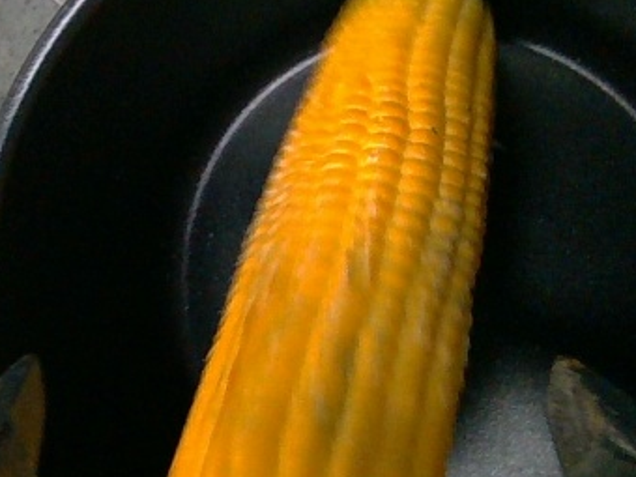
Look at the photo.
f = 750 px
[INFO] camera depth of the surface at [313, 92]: 17 cm
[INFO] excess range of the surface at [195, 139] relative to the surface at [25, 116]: 6 cm
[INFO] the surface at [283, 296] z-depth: 15 cm
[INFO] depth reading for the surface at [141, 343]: 21 cm
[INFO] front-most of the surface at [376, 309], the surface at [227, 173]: the surface at [376, 309]
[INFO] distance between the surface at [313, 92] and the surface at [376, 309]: 6 cm
